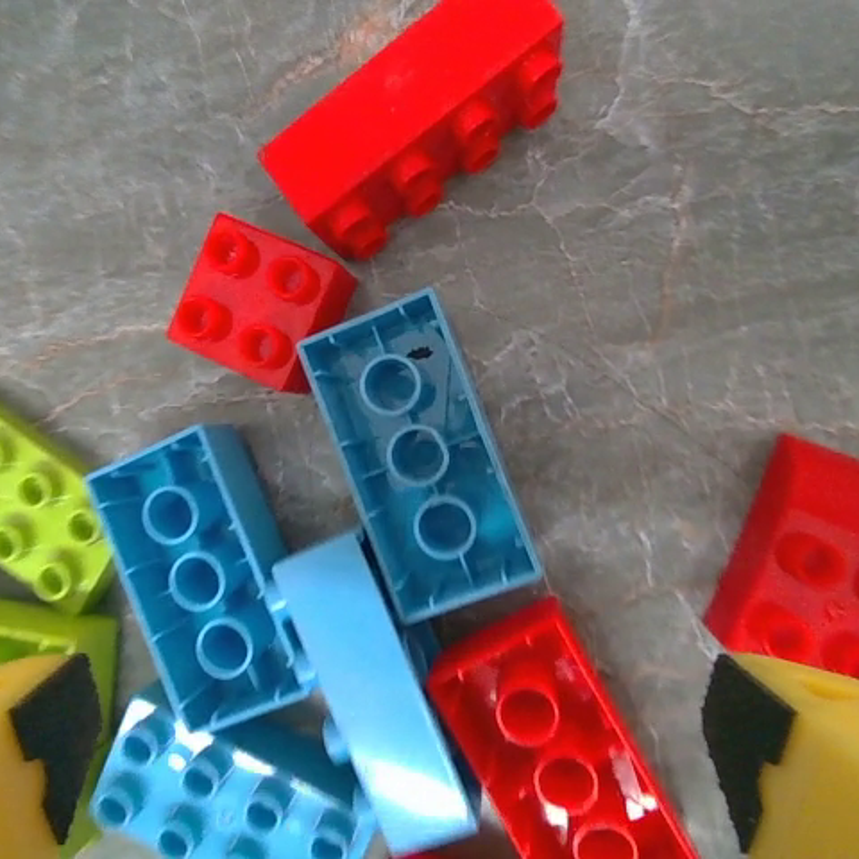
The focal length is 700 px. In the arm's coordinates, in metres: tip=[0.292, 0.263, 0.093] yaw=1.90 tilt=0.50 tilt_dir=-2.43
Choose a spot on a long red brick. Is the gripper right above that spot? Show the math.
Long red brick: at (417, 117)
Spot straight below the gripper: (451, 595)
Offset right in the image ≈ -0.005 m
Offset up in the image ≈ 0.097 m
Image right, in the arm's axes = (cos(yaw), sin(yaw)) = (cos(1.90), sin(1.90)) = (-0.323, 0.946)
Image up, in the arm's axes = (-sin(yaw), cos(yaw)) = (-0.946, -0.323)
Move = offset right × image right + offset up × image up = -0.005 × (-0.323, 0.946) + 0.097 × (-0.946, -0.323) = (-0.090, -0.036) m
Target = tip + move = (0.292, 0.263) + (-0.090, -0.036) = (0.202, 0.227) m
Distance to move = √((-0.090)² + (-0.036)²) = 0.097 m
Lined up (within 0.02 m)? 0.097 ≥ 0.02, so no
